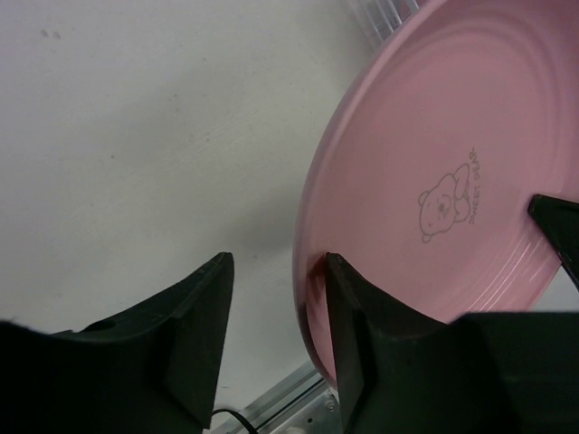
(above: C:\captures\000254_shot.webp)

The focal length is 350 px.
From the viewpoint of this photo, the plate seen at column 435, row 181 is 17.7cm away.
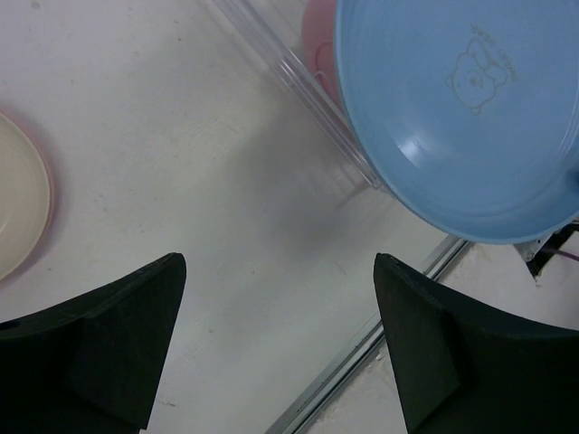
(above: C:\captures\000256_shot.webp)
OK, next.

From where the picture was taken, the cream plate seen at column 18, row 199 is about 36.0cm away.
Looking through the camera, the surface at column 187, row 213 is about 40.9cm away.
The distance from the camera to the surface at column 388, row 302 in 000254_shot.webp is 9.1cm.
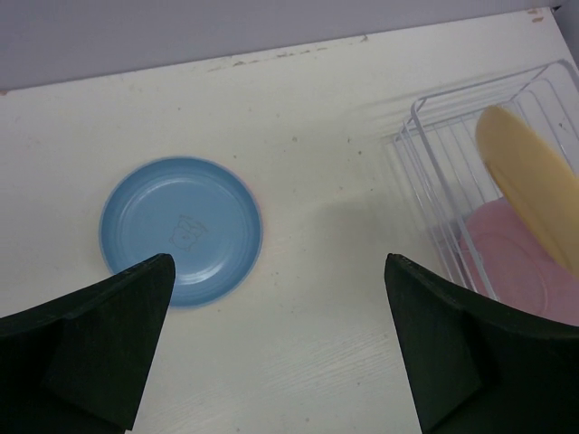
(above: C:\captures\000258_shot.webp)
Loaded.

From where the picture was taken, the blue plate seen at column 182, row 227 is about 46.3cm away.
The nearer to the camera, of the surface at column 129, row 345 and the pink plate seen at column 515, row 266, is the surface at column 129, row 345.
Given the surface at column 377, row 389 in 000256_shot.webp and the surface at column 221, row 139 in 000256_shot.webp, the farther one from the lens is the surface at column 377, row 389 in 000256_shot.webp.
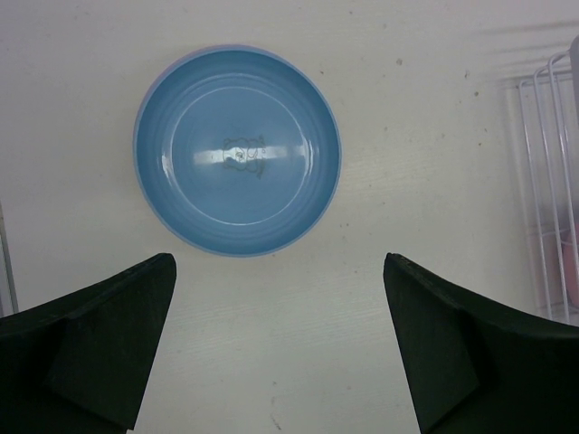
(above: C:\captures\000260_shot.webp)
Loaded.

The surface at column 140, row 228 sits 38.8cm from the camera.
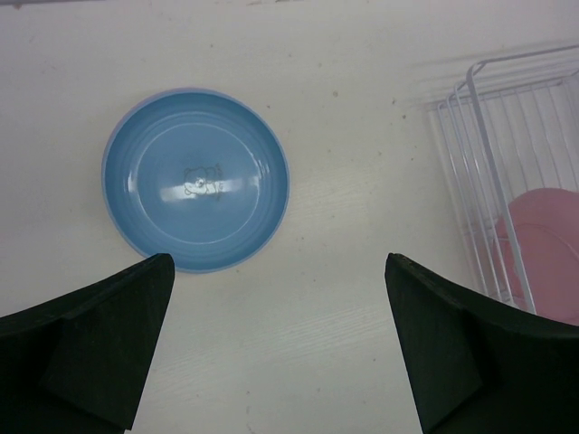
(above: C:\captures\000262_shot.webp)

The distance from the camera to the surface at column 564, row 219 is 37.6cm.
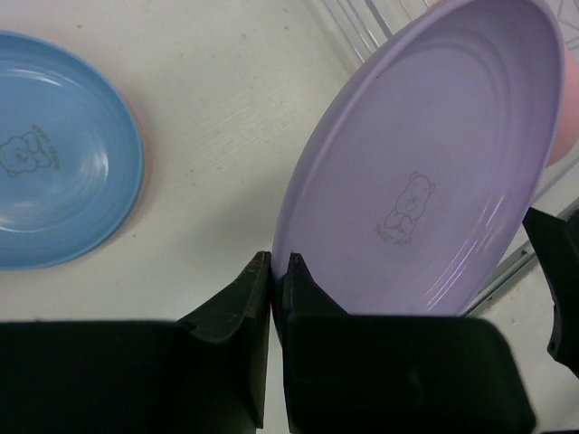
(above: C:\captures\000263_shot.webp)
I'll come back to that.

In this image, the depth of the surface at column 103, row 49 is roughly 35.8cm.
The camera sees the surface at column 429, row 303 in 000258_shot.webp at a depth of 10.2cm.
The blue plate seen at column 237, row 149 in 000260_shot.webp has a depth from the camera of 37.6cm.
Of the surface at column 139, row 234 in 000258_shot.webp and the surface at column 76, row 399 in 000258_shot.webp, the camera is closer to the surface at column 76, row 399 in 000258_shot.webp.
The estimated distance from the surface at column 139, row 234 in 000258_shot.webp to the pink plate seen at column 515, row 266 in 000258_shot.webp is 46.3cm.
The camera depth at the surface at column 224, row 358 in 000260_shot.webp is 40.6cm.
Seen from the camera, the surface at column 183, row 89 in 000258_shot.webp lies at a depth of 52.3cm.
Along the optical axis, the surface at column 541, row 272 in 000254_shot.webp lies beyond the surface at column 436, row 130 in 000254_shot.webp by 5.5cm.
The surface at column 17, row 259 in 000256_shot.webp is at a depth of 35.8cm.
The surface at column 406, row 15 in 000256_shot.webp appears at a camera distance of 18.7cm.
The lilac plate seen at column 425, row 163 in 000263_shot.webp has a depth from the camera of 18.5cm.
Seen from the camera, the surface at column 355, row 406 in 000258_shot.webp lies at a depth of 48.5cm.
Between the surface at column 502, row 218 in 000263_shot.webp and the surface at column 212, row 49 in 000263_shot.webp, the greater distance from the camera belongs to the surface at column 212, row 49 in 000263_shot.webp.
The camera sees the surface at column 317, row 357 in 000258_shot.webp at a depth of 48.7cm.
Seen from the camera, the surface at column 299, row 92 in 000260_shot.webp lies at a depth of 36.9cm.
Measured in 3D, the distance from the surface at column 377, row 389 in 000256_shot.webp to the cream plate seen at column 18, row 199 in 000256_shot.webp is 48.8cm.
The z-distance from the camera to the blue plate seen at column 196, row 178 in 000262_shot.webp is 42.0cm.
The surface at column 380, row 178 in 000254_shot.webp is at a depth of 15.8cm.
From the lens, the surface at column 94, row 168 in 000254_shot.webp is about 36.4cm away.
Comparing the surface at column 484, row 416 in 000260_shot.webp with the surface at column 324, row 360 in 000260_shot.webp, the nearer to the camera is the surface at column 484, row 416 in 000260_shot.webp.
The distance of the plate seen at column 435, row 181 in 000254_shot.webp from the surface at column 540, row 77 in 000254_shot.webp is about 7.9cm.
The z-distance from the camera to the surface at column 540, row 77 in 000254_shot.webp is 18.1cm.
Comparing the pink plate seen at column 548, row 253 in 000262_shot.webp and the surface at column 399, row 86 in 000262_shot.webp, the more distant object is the surface at column 399, row 86 in 000262_shot.webp.
